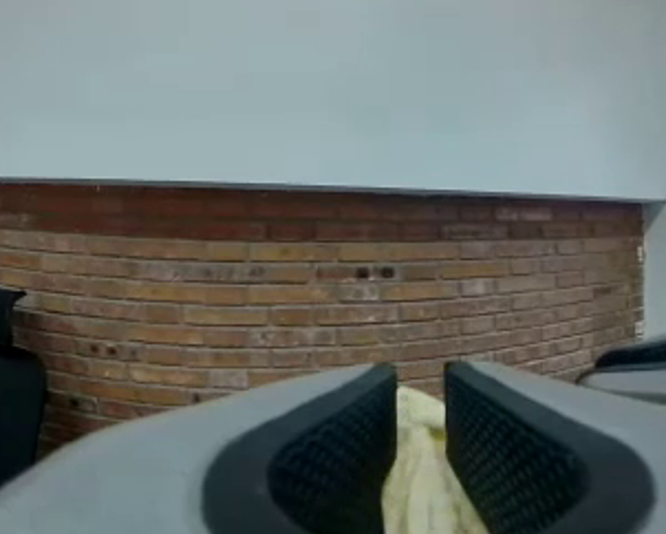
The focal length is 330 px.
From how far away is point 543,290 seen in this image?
38.43 inches

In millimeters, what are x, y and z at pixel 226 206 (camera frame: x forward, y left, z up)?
(931, 299, 160)

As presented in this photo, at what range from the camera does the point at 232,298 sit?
95.3 centimetres

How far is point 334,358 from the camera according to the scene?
97.3cm

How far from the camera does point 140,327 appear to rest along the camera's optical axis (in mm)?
953

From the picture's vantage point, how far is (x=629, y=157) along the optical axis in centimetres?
82.2

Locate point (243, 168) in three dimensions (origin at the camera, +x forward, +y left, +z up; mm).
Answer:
(803, 223, 231)

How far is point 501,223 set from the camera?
0.956 metres

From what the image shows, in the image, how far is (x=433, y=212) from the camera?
3.102ft

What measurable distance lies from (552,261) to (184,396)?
1.228 meters

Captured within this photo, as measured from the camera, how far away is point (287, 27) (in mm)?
773

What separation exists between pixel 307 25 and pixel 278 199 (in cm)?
48.8

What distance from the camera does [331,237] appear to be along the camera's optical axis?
94.4 cm

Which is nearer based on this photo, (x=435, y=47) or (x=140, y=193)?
(x=435, y=47)

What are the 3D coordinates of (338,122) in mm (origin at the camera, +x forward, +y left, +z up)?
(797, -3, 361)

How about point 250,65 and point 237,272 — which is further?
point 237,272

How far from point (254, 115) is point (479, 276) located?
791 mm

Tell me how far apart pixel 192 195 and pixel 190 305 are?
30.1 cm

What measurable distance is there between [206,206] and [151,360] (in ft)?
1.536

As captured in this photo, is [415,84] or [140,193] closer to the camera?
[415,84]

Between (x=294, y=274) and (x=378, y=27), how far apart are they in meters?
0.733
